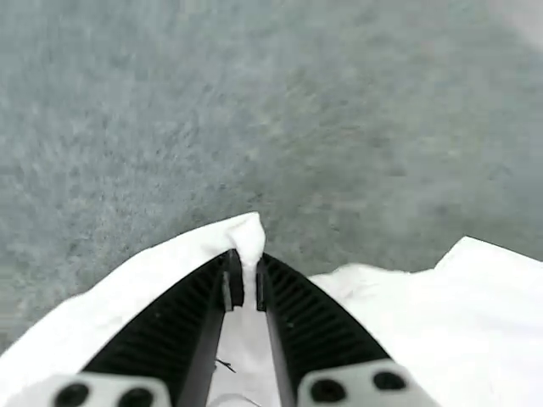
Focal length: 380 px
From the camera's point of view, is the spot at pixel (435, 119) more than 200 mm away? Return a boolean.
True
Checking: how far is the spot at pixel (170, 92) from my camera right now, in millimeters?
~253 mm
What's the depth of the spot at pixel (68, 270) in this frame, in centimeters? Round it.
~24 cm
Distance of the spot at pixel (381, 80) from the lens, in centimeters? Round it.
~31 cm
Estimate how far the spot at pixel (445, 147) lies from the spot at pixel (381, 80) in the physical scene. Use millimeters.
~84 mm
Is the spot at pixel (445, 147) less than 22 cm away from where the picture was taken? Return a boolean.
False
